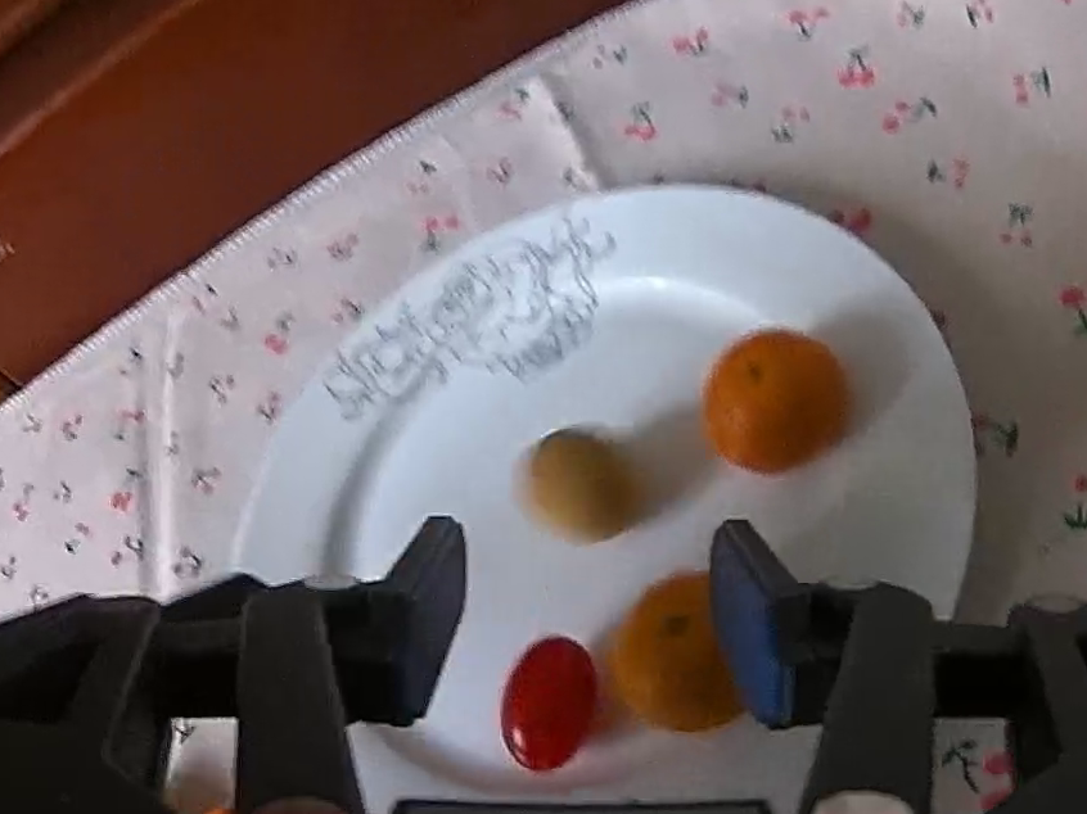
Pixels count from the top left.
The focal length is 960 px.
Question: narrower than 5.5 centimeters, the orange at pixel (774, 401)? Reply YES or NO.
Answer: YES

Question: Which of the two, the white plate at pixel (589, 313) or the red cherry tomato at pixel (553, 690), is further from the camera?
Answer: The white plate is farther.

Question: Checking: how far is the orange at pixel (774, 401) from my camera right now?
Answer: I'd say 20.4 centimeters.

